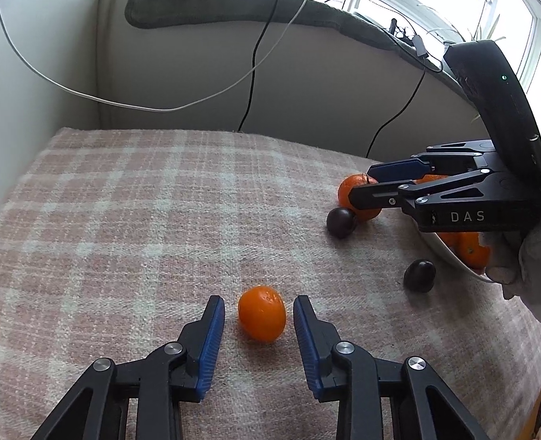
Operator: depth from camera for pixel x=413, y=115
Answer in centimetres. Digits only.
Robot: 40.5
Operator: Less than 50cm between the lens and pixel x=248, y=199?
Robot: yes
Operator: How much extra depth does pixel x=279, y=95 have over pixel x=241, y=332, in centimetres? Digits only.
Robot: 23.4
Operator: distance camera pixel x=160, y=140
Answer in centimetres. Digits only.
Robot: 21.7
